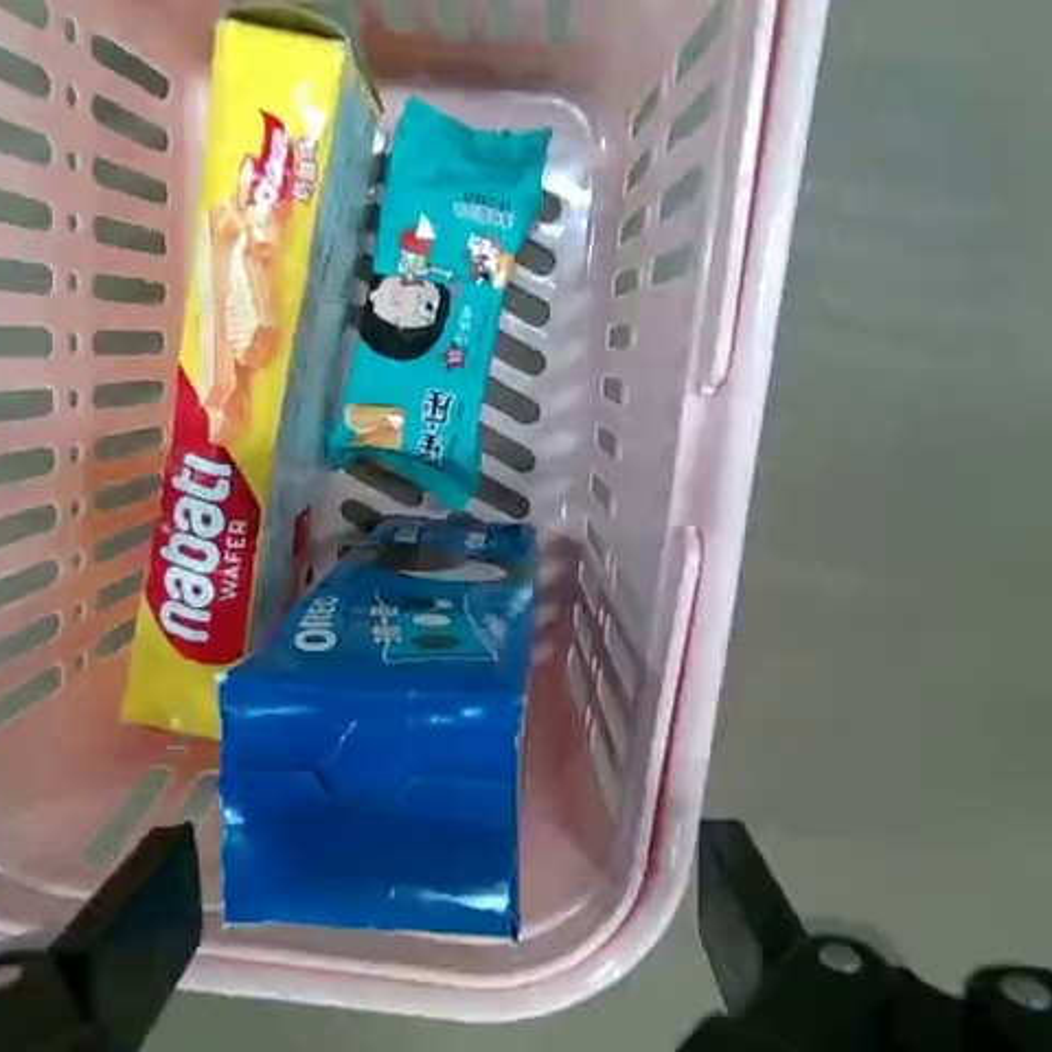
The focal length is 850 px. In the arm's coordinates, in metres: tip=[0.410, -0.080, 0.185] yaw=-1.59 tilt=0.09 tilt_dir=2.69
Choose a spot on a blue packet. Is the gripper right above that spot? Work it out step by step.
Blue packet: at (380, 757)
Going straight down, the gripper lands at: (459, 807)
Gap right in the picture: about -0.015 m
Gap up in the picture: about 0.010 m
Picture right, in the arm's axes = (cos(yaw), sin(yaw)) = (cos(-1.59), sin(-1.59)) = (-0.019, -1.000)
Picture up, in the arm's axes = (-sin(yaw), cos(yaw)) = (1.000, -0.019)
Move = gap right * picture right + gap up * picture up = -0.015 * (-0.019, -1.000) + 0.010 * (1.000, -0.019) = (0.010, 0.015) m
Target = tip + move = (0.410, -0.080) + (0.010, 0.015) = (0.420, -0.065) m
Distance to move = sqrt(0.010^2 + 0.015^2) = 0.018 m
Lined up (within 0.02 m)? 0.018 < 0.02, so yes
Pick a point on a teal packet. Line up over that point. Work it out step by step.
Teal packet: at (437, 296)
Going straight down, the gripper lands at: (459, 807)
Gap right in the picture: about -0.018 m
Gap up in the picture: about 0.105 m
Picture right, in the arm's axes = (cos(yaw), sin(yaw)) = (cos(-1.59), sin(-1.59)) = (-0.019, -1.000)
Picture up, in the arm's axes = (-sin(yaw), cos(yaw)) = (1.000, -0.019)
Move = gap right * picture right + gap up * picture up = -0.018 * (-0.019, -1.000) + 0.105 * (1.000, -0.019) = (0.105, 0.016) m
Target = tip + move = (0.410, -0.080) + (0.105, 0.016) = (0.515, -0.064) m
Distance to move = sqrt(0.105^2 + 0.016^2) = 0.106 m
Lined up to begin with (within 0.02 m)? 0.106 >= 0.02, so no
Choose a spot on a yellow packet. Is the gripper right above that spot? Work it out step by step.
Yellow packet: at (239, 395)
Going straight down, the gripper lands at: (459, 807)
Gap right in the picture: about -0.064 m
Gap up in the picture: about 0.075 m
Picture right, in the arm's axes = (cos(yaw), sin(yaw)) = (cos(-1.59), sin(-1.59)) = (-0.019, -1.000)
Picture up, in the arm's axes = (-sin(yaw), cos(yaw)) = (1.000, -0.019)
Move = gap right * picture right + gap up * picture up = -0.064 * (-0.019, -1.000) + 0.075 * (1.000, -0.019) = (0.076, 0.063) m
Target = tip + move = (0.410, -0.080) + (0.076, 0.063) = (0.486, -0.017) m
Distance to move = sqrt(0.076^2 + 0.063^2) = 0.099 m
Lined up (within 0.02 m)? 0.099 >= 0.02, so no
